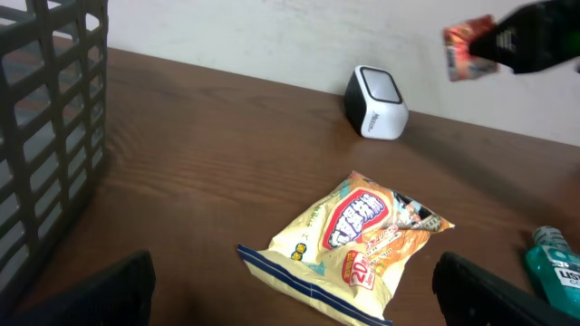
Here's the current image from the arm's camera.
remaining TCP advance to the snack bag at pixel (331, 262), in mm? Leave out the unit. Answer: 121
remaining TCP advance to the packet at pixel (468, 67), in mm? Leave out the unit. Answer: 322
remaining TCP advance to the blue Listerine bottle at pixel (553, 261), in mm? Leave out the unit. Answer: 182
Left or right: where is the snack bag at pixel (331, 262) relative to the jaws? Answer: right
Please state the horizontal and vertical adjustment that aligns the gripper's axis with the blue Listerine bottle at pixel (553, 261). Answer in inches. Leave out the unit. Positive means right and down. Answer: [11.9, 6.9]
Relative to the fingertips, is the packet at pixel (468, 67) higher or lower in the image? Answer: higher
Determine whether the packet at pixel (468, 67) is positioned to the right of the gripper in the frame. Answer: yes
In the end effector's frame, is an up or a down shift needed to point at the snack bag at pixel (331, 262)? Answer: down
